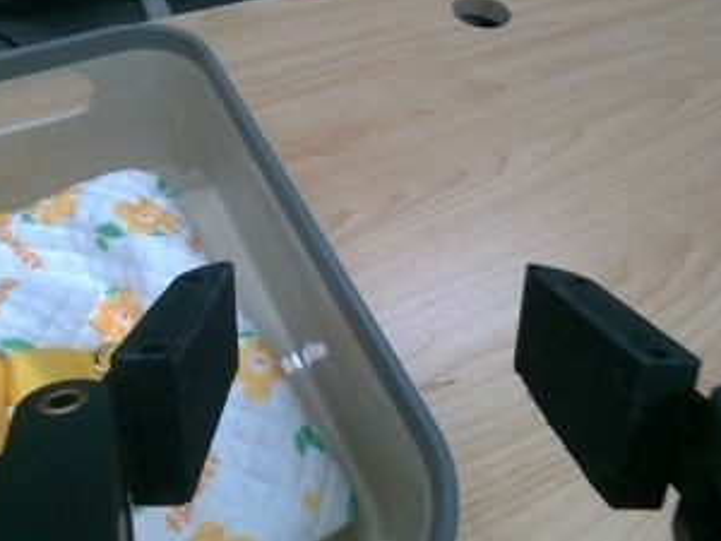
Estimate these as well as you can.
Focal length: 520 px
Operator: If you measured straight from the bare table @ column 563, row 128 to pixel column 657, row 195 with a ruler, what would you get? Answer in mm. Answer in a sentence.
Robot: My estimate is 75 millimeters.
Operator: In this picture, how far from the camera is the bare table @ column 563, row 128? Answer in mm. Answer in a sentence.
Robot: I'd say 368 millimeters.
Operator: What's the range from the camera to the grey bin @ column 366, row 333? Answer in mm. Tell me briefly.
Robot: About 166 millimeters from the camera.
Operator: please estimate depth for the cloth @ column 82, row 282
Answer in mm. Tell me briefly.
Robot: Depth: 229 millimeters.
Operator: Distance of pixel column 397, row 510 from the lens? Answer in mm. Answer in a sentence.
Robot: Its depth is about 187 millimeters.
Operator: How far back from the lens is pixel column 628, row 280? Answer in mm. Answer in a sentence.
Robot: I'd estimate 300 millimeters.
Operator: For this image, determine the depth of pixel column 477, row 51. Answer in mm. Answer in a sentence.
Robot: It's 410 millimeters away.
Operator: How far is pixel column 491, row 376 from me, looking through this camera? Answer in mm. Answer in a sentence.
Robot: The depth is 260 millimeters.
